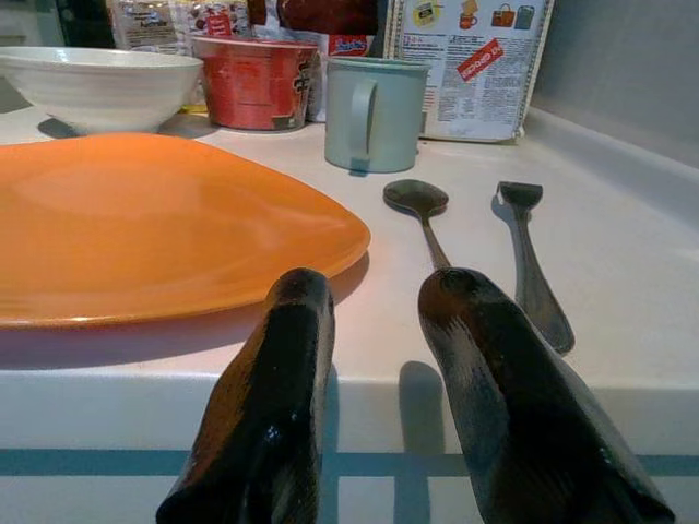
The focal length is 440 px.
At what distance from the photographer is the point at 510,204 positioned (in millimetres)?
270

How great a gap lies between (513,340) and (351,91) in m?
0.294

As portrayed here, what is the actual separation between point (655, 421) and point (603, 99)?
335mm

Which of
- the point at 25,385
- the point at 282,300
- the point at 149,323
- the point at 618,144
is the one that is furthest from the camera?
the point at 618,144

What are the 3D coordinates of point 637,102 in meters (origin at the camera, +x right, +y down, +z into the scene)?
(0.235, -0.126, 0.356)

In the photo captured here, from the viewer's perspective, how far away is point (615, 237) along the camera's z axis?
10.53 inches

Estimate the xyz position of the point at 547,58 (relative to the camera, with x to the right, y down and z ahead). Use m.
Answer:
(0.224, -0.223, 0.491)

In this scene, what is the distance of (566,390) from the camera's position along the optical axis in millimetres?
62

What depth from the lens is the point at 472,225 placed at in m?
0.269

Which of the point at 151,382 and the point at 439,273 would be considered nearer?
the point at 439,273

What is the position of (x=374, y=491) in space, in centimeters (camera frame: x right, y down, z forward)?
(1.0, 10.1, 18.6)

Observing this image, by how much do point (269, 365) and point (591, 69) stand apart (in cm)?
46.7

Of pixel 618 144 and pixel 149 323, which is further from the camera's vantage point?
pixel 618 144

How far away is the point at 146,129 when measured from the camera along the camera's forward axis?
39.2cm

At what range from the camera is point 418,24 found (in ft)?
1.399

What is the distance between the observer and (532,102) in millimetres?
520

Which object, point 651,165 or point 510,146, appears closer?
point 651,165

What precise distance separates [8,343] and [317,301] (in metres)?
0.111

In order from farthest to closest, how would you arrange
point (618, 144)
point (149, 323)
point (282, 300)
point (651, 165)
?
point (618, 144), point (651, 165), point (149, 323), point (282, 300)

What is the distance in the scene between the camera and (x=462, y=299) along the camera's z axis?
85mm

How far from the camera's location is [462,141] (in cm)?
49.2

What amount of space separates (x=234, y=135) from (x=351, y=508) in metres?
0.362

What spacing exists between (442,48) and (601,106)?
6.26 inches
